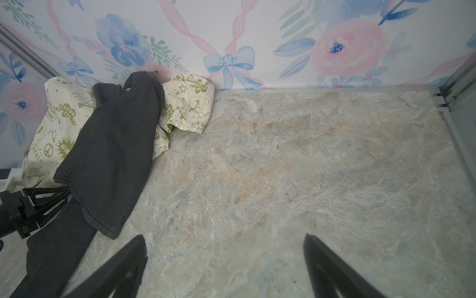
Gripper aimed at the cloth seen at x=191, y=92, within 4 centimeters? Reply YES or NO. NO.
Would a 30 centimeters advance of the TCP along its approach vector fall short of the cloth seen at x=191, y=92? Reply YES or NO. YES.
